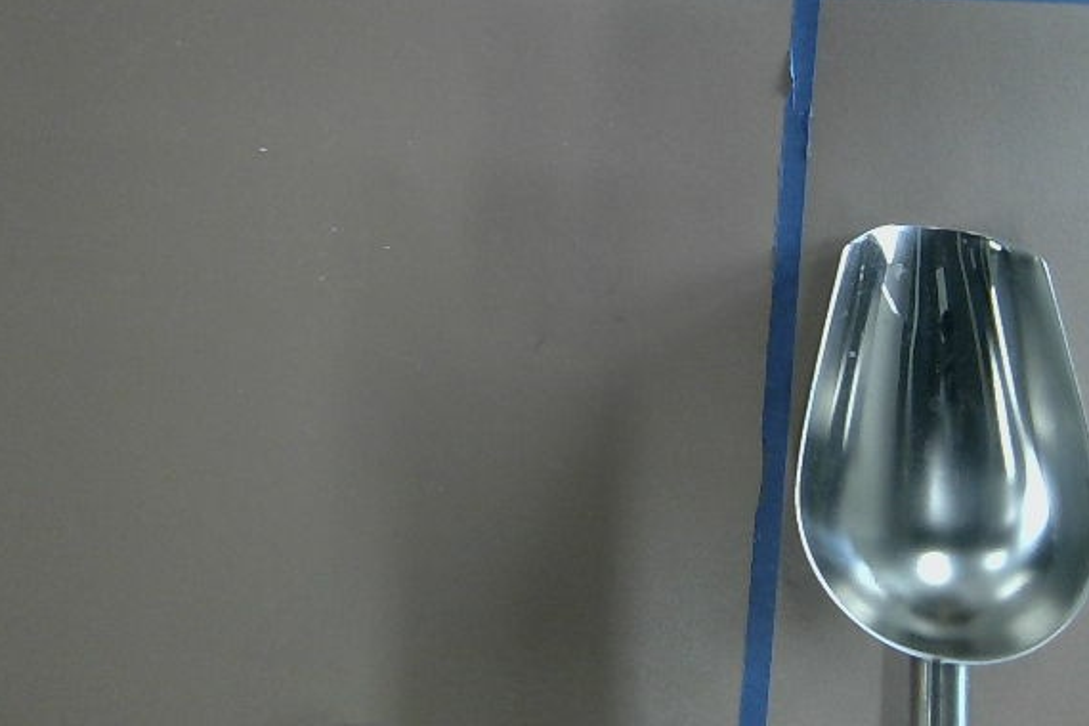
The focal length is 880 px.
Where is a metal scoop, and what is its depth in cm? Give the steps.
Location: (948, 488)
Endpoints: (889, 225), (981, 661)
Apparent size = √((981 − 889)² + (661 − 225)²) = 446 px
Physical size ≈ 15.0 cm
Distance = focal length × physical size / apparent size = 880 × 15.0 / 446 = 29.6 cm
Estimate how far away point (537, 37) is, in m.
0.355
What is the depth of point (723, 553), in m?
0.336
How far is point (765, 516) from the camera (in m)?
0.335
